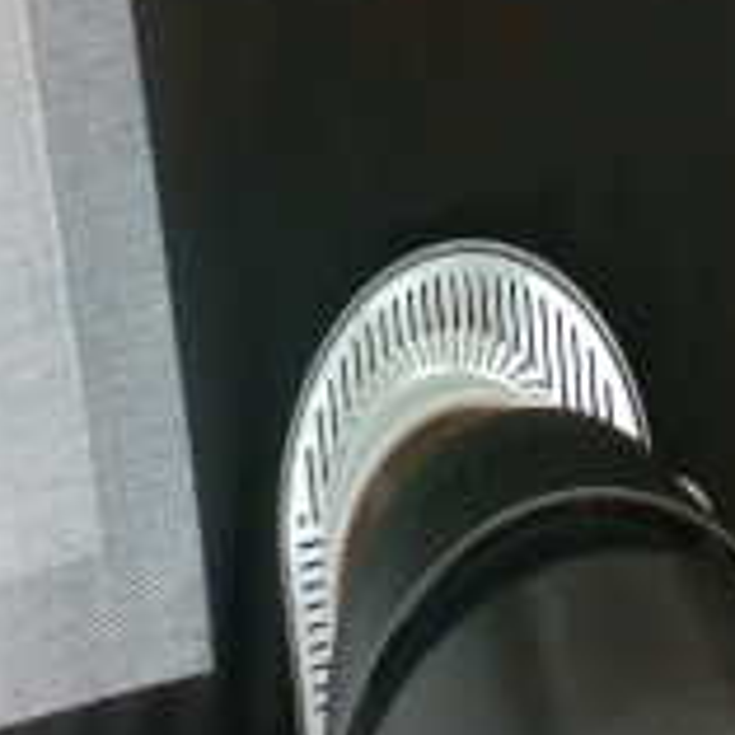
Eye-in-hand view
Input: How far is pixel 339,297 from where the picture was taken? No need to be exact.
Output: It's about 47 centimetres away.
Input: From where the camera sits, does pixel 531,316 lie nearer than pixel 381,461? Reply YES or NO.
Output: NO
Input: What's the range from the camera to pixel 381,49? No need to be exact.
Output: About 46 centimetres.
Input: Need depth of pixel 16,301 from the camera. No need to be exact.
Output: It's 47 centimetres away.
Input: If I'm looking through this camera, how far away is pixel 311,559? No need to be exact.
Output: Depth: 46 centimetres.
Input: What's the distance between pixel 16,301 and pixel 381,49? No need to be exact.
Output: Best guess: 16 centimetres.
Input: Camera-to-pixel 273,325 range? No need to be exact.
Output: It's 47 centimetres away.
